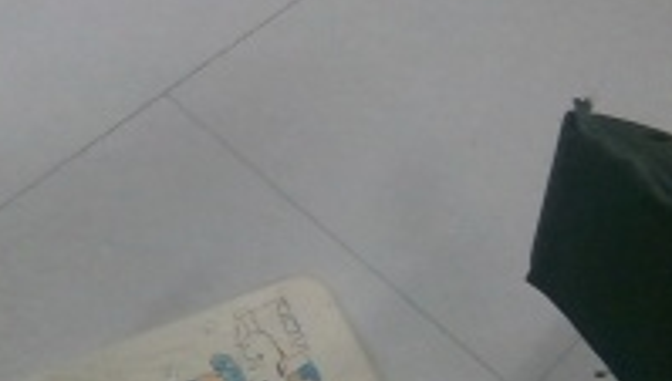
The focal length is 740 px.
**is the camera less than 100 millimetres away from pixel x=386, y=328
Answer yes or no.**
No

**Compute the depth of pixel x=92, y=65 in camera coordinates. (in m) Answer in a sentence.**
Pixel x=92, y=65 lies at roughly 0.163 metres from the camera.

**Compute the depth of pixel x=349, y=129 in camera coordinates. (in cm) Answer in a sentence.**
From the viewpoint of this photo, pixel x=349, y=129 is 15.7 centimetres away.

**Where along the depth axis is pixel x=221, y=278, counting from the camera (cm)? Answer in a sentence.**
From the viewpoint of this photo, pixel x=221, y=278 is 13.6 centimetres away.

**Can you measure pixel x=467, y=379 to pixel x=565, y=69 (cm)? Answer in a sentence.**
Taking depth into account, pixel x=467, y=379 and pixel x=565, y=69 are 7.5 centimetres apart.

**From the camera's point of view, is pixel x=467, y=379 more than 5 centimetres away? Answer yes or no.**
Yes

